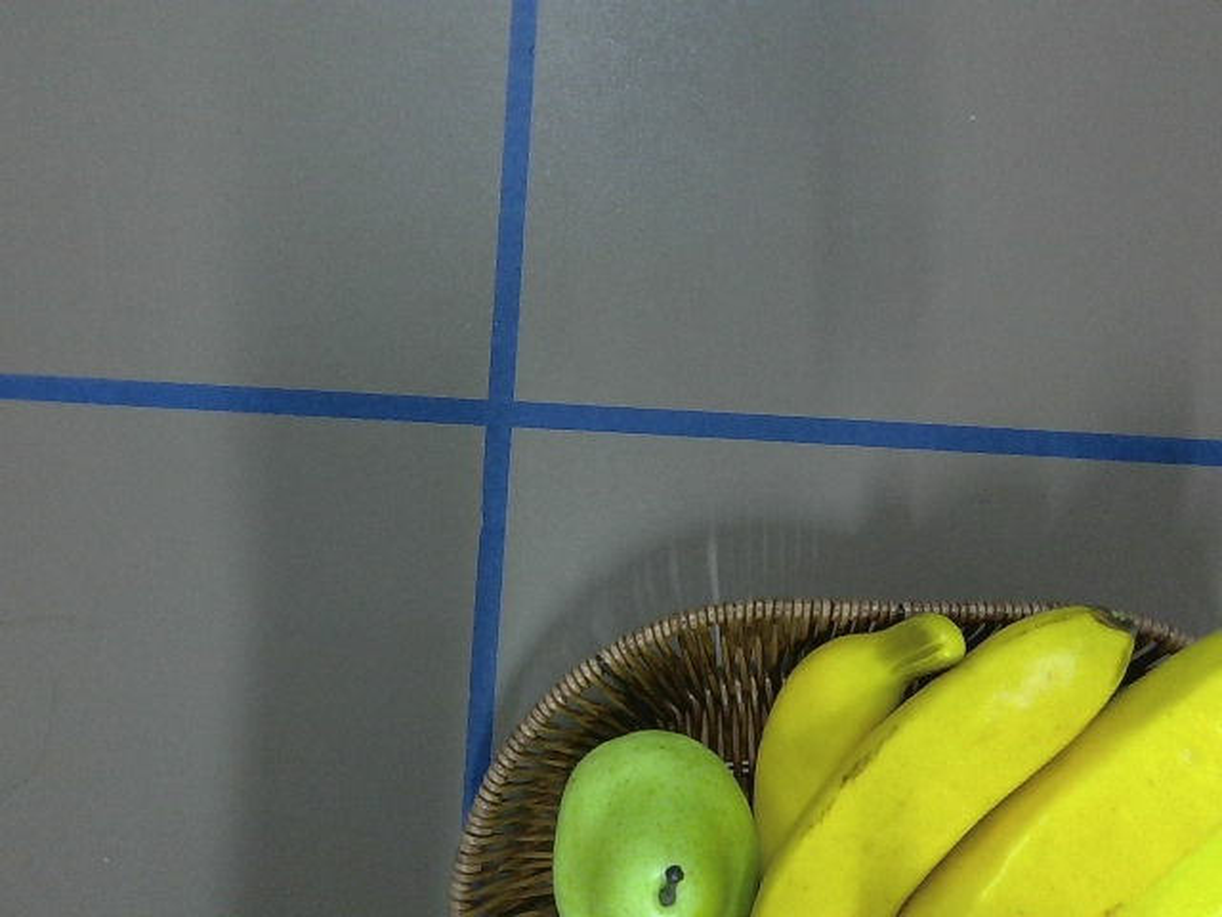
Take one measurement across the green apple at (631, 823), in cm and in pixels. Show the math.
Actual span ≈ 6.5 cm
Endpoints: (558, 823), (753, 823)
Apparent span = 753 − 558 = 195 px
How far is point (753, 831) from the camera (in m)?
0.294
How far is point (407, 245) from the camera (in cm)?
34.4
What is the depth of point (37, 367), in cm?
34.6
